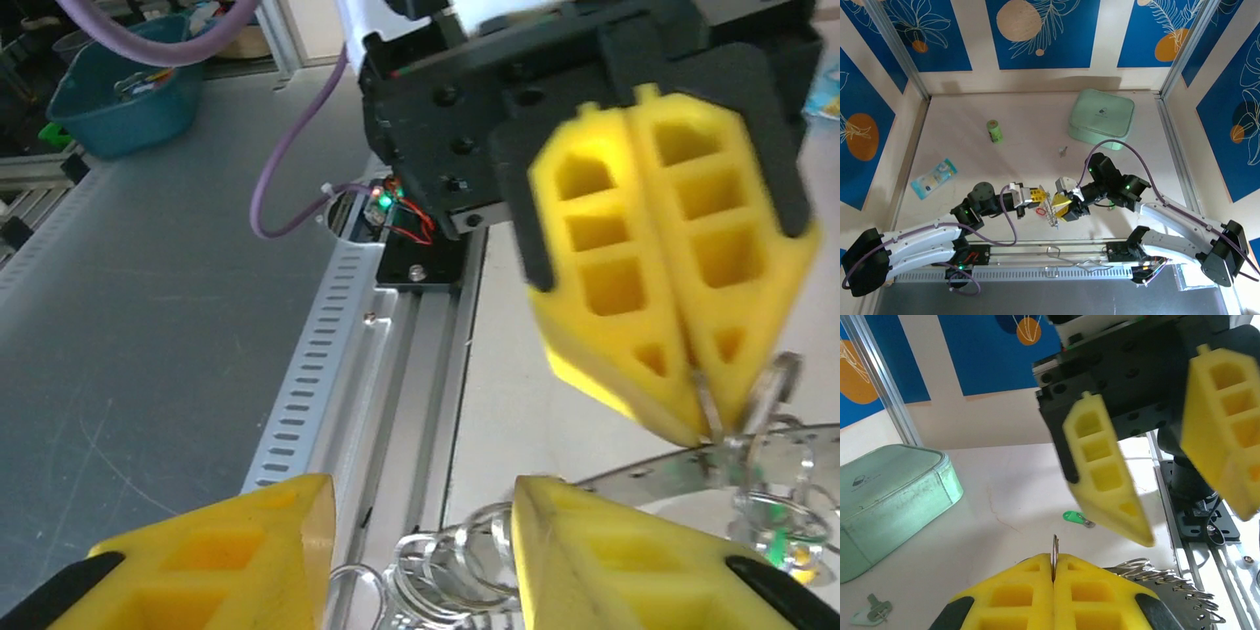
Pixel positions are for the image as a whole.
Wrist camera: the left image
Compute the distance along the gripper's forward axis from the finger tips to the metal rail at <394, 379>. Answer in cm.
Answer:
22.9 cm ahead.
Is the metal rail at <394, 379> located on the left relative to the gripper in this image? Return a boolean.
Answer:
true
